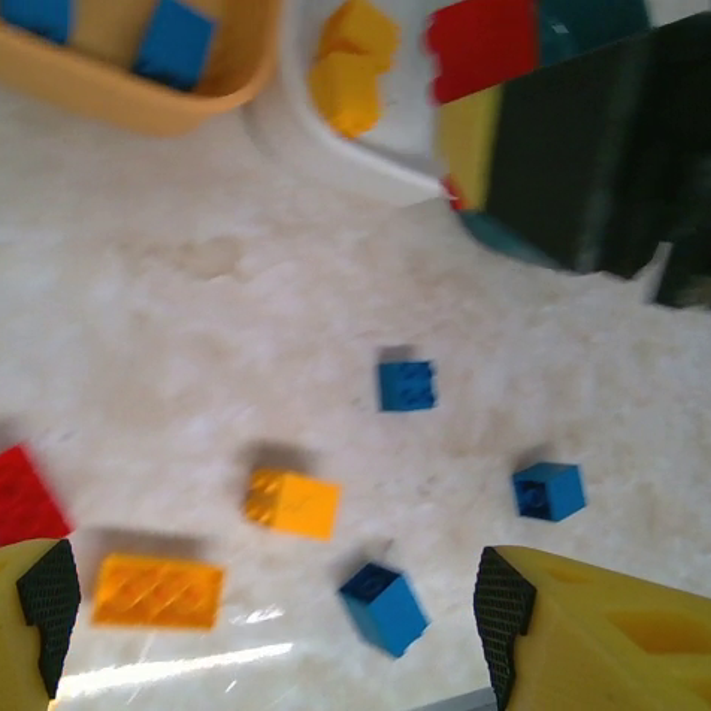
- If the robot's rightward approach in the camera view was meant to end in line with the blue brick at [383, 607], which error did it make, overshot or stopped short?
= stopped short
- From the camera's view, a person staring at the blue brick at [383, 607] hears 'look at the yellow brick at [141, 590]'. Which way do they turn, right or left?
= left
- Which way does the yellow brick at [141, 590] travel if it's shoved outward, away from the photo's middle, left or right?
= left
